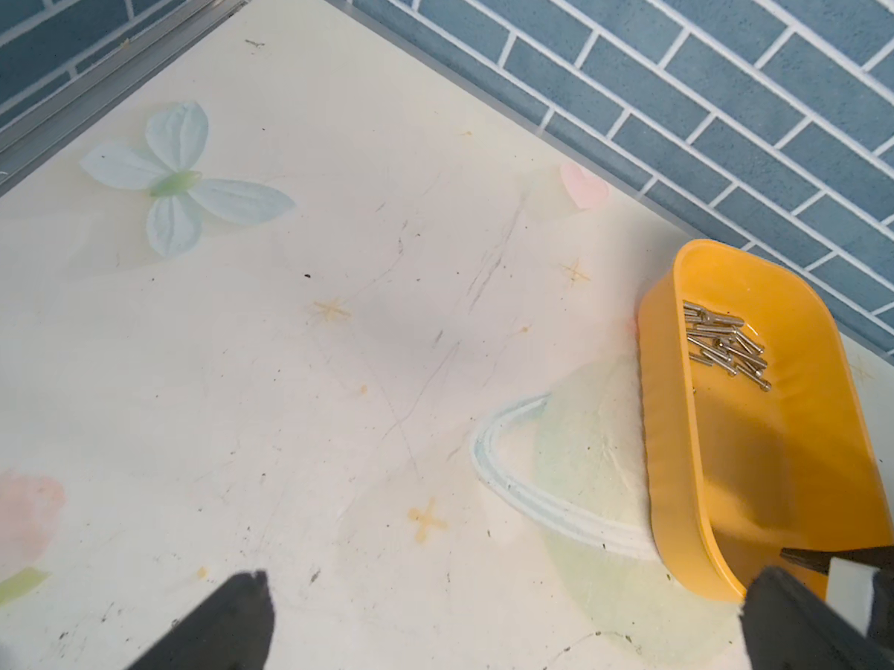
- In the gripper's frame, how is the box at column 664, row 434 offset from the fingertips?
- 10.9 cm to the right, 14.8 cm down, 20.2 cm forward
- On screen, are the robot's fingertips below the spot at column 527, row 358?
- yes
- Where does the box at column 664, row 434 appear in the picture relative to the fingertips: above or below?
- above
